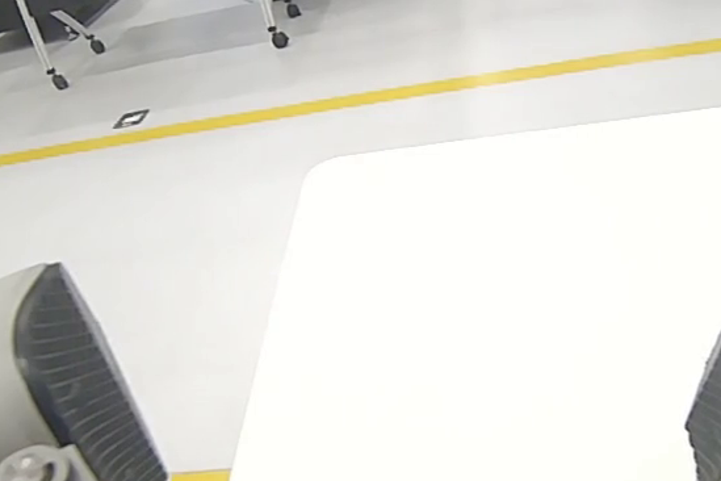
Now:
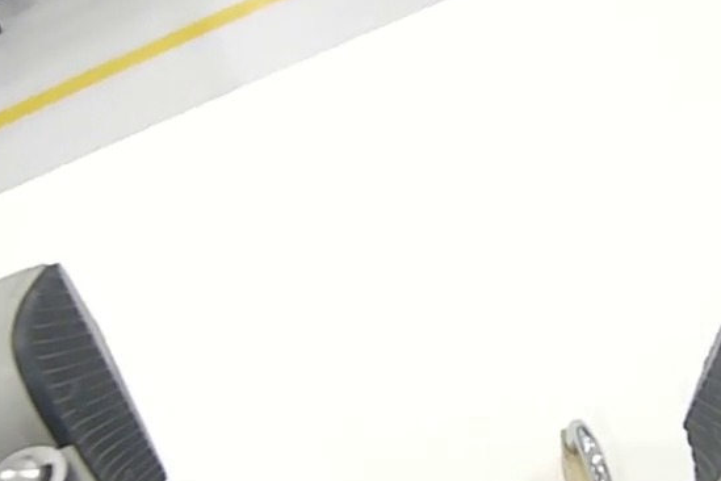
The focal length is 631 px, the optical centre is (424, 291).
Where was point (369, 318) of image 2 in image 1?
[674, 341]
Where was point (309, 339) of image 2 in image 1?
[613, 341]
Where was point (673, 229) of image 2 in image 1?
out of view
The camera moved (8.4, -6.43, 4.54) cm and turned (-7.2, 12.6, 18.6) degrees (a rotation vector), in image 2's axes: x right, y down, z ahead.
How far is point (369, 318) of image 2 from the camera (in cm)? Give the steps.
Match in image 1: (674, 341)
Lens distortion: small
With the camera's turn undone = (674, 341) rotated by (7.2, -12.6, -18.6) degrees = (517, 206)
Shift in x = 517 - 369 = 148 px
Pixels from centre = 517 - 424 = 93 px
Depth = (focal length × move right - pixels from centre × move ahead) / shift = (631 × 8.4 - 93 × 4.54) / 148 = (5300.4 - 422.22) / 148 = 4878.18 / 148 = 33.0 cm
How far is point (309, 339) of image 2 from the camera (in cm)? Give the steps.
Match in image 1: (613, 341)
Lens distortion: small
With the camera's turn undone = (613, 341) rotated by (7.2, -12.6, -18.6) degrees = (465, 224)
Shift in x = 465 - 309 = 156 px
Pixels from centre = 465 - 424 = 41 px
Depth = (focal length × move right - pixels from centre × move ahead) / shift = (631 × 8.4 - 41 × 4.54) / 156 = (5300.4 - 186.14) / 156 = 5114.26 / 156 = 32.8 cm
